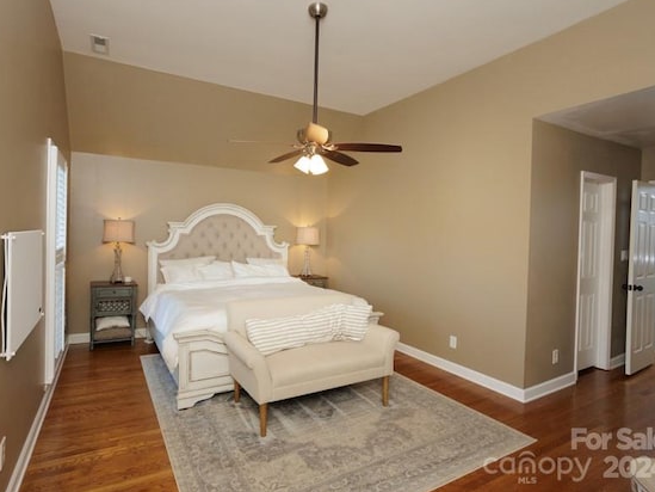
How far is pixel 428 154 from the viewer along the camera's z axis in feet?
14.0

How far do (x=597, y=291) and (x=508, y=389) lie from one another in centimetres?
170

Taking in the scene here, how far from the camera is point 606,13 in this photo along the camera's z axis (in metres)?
2.78

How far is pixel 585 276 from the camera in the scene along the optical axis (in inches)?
158

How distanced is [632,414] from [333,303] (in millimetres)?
2655

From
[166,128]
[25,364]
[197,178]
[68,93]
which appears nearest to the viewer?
[25,364]

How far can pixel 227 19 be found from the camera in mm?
2874

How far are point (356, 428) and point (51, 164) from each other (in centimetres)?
305

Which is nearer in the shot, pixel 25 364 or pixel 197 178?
pixel 25 364

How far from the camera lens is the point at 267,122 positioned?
4.62 m

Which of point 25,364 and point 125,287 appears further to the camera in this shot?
point 125,287

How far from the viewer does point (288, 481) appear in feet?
7.10

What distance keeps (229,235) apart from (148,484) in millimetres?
3545

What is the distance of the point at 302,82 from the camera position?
4016 mm

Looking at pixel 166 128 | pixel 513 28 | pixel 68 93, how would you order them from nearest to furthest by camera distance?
pixel 513 28
pixel 68 93
pixel 166 128

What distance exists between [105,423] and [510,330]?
3.46m

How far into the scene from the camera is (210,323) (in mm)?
3115

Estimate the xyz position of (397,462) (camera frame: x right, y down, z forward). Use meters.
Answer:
(0.44, 1.38, 2.39)

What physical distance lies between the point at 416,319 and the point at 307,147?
2.60 metres

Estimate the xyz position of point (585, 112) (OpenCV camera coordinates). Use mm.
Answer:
(2126, -1102, 3145)

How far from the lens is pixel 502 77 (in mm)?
3496

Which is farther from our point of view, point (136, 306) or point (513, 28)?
point (136, 306)

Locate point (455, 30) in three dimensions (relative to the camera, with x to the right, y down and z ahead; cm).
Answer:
(104, -176, 306)
